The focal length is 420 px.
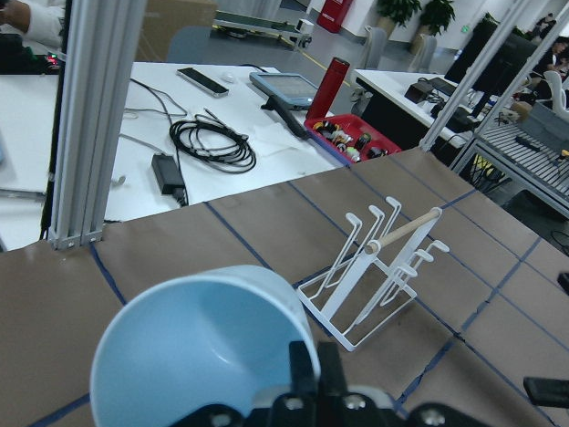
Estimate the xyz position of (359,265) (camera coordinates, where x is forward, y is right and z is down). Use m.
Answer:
(0.600, 0.107, 0.073)

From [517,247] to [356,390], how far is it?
3.983 feet

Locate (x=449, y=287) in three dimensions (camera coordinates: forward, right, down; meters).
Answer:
(0.891, 0.348, 0.157)

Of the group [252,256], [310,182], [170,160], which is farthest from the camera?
[310,182]

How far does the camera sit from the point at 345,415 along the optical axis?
0.355 feet

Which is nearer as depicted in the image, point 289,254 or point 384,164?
point 289,254

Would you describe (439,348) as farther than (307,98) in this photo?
No

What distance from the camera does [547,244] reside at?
49.58 inches

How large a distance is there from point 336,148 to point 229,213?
0.626m

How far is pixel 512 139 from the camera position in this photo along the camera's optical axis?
2.090 metres

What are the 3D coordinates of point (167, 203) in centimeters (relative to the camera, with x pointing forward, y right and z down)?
(87.3, -24.1, -2.2)

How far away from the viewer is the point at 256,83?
149.8cm

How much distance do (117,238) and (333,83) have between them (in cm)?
96.1

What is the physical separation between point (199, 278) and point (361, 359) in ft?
1.791

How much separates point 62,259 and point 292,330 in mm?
485

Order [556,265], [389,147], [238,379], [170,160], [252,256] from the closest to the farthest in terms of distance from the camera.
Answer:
[238,379], [252,256], [170,160], [556,265], [389,147]

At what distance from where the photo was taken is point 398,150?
4.920 feet

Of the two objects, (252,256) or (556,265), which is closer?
(252,256)

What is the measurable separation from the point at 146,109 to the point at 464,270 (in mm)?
887

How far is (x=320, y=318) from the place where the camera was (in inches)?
26.62

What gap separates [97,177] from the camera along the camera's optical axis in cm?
54.5

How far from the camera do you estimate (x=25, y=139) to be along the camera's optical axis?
33.65 inches

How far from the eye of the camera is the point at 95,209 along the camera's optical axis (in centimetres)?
58.4
